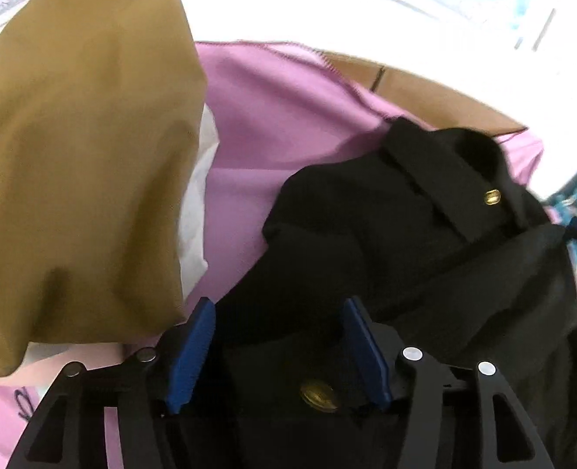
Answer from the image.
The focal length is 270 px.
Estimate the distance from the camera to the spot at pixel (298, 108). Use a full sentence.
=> The spot at pixel (298, 108) has a depth from the camera of 22.7 cm.
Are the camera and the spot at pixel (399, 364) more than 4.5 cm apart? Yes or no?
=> yes
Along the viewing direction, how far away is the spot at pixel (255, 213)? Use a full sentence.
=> Measured from the camera, the spot at pixel (255, 213) is 17.7 cm away.
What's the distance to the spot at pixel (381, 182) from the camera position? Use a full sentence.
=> The spot at pixel (381, 182) sits 20.5 cm from the camera.
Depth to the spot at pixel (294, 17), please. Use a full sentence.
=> The spot at pixel (294, 17) lies at roughly 16.6 cm from the camera.
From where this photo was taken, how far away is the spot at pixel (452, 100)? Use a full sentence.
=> The distance between the camera and the spot at pixel (452, 100) comes out to 24.7 cm.
